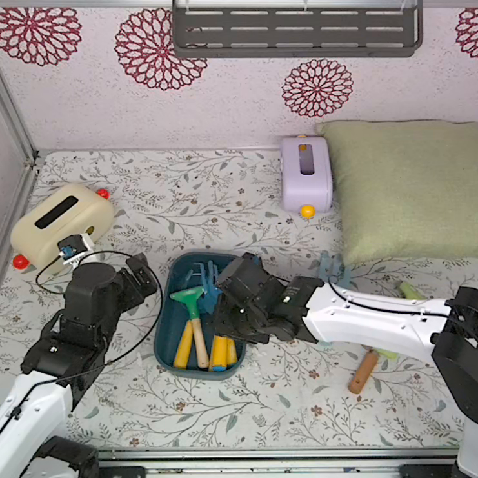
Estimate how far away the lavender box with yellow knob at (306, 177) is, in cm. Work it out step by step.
Actual span ≈ 11.8 cm
Edges: (279, 177), (333, 177)
Apparent span = 333 - 279 = 54 px
Focal length ≈ 480 px
Depth = focal length · actual span / apparent span = 480 · 11.8 / 54 = 104.9 cm
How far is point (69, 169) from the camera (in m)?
1.207
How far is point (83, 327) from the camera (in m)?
0.615
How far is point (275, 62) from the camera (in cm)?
109.9
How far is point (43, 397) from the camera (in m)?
0.536
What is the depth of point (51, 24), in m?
1.008
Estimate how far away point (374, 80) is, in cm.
113.4
